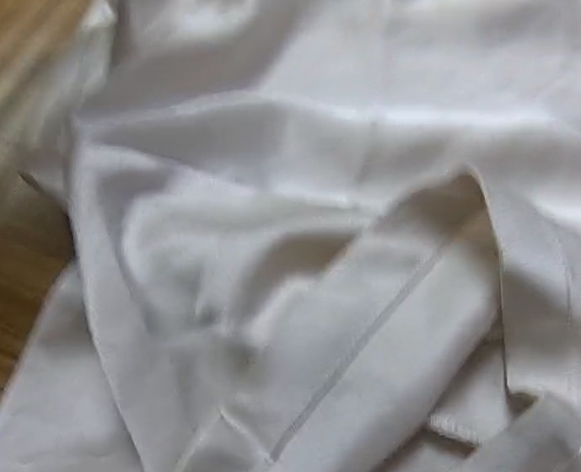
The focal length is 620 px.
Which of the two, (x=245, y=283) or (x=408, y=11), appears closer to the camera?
(x=245, y=283)

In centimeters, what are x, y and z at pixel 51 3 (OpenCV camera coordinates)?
(-11.6, -12.5, 29.3)

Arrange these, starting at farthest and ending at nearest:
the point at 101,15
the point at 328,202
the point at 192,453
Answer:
the point at 101,15
the point at 328,202
the point at 192,453

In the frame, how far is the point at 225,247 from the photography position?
0.608ft

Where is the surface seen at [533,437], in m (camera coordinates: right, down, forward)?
(0.059, 0.045, 0.138)

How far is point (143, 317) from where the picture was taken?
0.175 metres

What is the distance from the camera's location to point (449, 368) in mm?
157

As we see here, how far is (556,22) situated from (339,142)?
0.388 ft

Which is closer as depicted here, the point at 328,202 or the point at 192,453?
the point at 192,453

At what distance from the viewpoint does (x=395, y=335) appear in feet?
0.531

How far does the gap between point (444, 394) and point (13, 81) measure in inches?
8.81

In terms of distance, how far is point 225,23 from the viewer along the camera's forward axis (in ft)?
0.759

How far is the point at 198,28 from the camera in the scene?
0.753ft

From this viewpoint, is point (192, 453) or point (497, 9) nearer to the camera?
point (192, 453)

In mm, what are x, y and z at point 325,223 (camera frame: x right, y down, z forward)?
(10, -4, 185)

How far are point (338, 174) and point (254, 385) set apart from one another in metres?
0.077

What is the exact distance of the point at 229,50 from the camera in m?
0.228

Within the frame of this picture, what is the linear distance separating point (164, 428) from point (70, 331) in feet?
0.164

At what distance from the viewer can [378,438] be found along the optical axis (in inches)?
5.94

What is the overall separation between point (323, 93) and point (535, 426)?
0.135 m

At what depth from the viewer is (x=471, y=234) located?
17.2cm

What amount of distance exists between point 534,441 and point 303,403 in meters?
0.059

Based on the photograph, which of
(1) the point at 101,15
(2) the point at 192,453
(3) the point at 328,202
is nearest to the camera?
(2) the point at 192,453
